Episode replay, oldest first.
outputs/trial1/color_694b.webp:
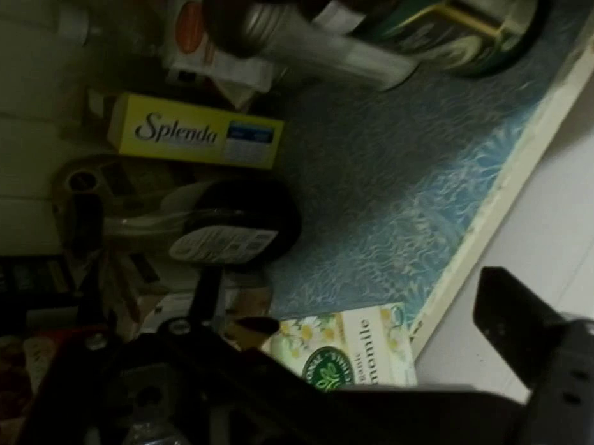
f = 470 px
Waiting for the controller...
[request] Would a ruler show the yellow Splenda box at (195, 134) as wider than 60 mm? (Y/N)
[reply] N.
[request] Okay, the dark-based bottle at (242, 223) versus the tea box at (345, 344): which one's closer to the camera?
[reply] The tea box is closer to the camera.
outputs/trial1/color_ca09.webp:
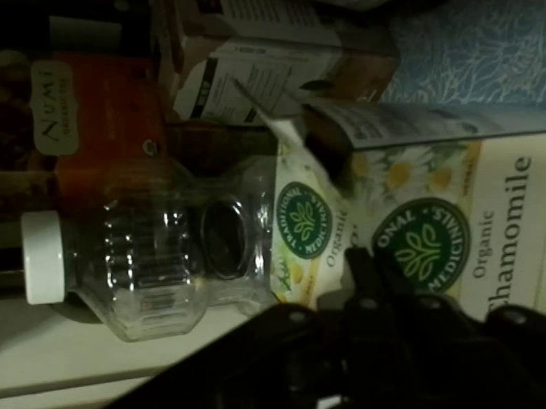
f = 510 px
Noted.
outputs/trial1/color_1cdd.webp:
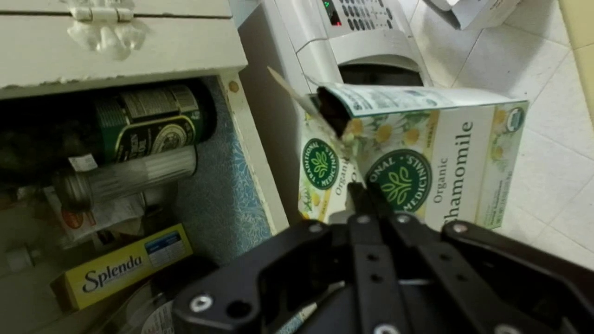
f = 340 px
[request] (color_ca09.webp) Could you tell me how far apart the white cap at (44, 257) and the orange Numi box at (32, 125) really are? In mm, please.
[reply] Close to 108 mm.
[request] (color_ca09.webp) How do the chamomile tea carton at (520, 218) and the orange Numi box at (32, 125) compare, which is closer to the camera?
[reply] The chamomile tea carton is closer to the camera.
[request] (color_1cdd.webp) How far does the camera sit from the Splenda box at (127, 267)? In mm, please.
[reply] Estimated at 433 mm.
